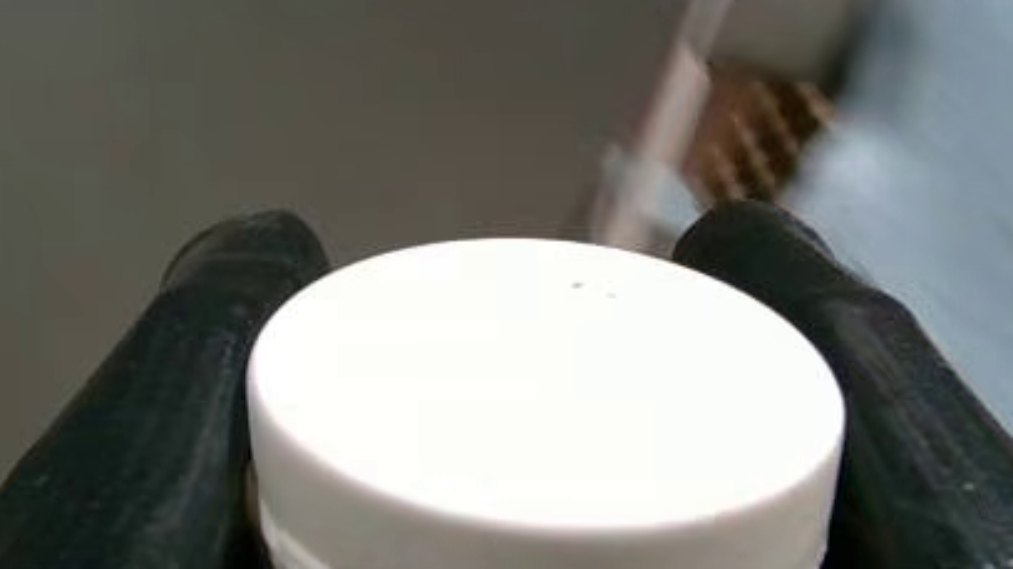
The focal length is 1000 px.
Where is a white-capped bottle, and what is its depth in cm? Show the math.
Location: (549, 465)
Opposite edges: (264, 535), (834, 494)
Size in the image = √((834 − 264)² + (535 − 494)²) = 571 px
True size ≈ 3.4 cm
Distance = focal length × true size / size in the image = 1000 × 3.4 / 571 = 6.0 cm
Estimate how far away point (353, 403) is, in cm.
6.1
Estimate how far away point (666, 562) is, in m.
0.05
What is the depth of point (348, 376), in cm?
6.3
